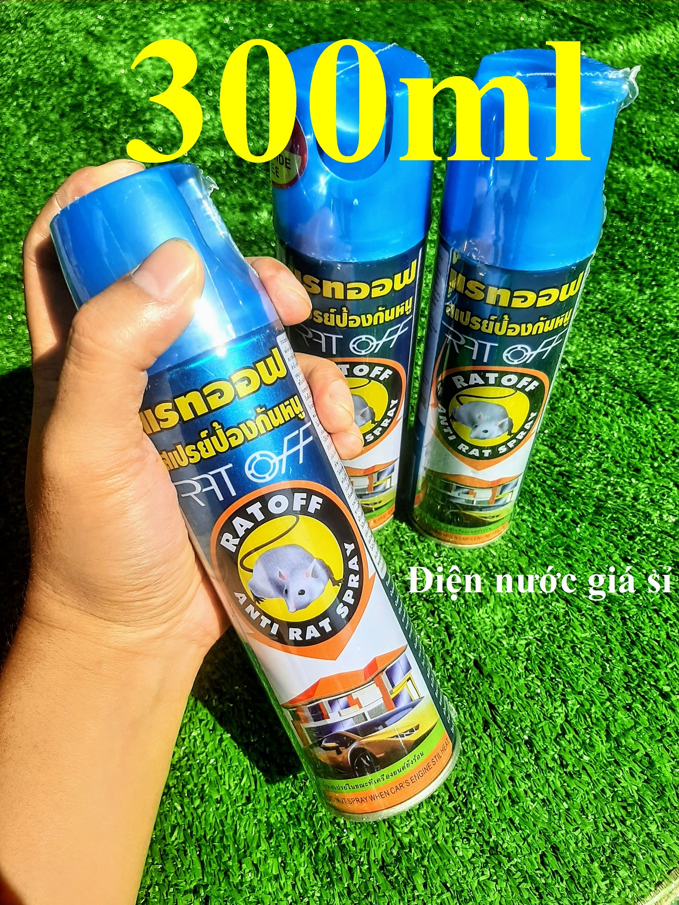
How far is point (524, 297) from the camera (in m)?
0.254
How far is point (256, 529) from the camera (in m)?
0.199
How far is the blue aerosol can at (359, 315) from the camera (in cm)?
28.2
